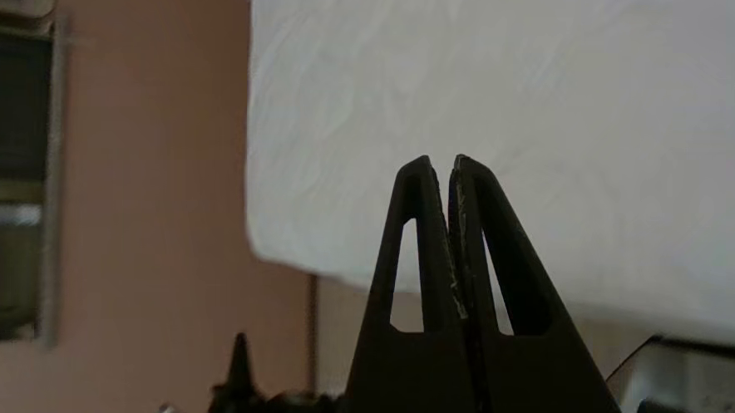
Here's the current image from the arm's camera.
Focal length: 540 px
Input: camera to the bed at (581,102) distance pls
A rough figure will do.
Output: Its depth is about 59 cm.
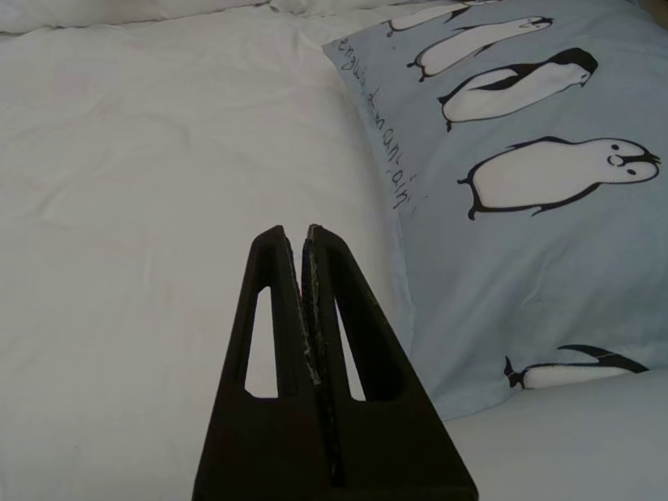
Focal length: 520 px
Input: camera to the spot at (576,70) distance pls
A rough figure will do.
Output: Its depth is about 44 cm.
